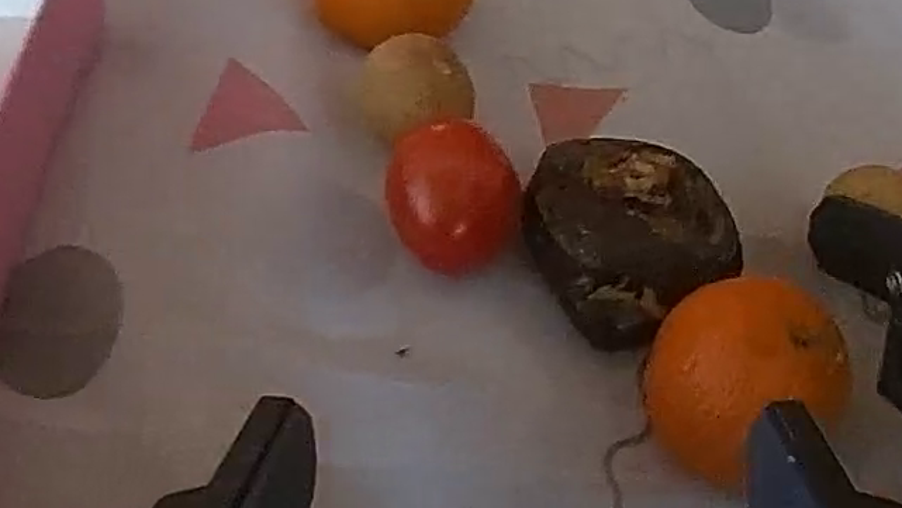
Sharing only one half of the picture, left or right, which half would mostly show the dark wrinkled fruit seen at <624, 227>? right
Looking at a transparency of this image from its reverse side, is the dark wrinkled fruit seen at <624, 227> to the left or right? left
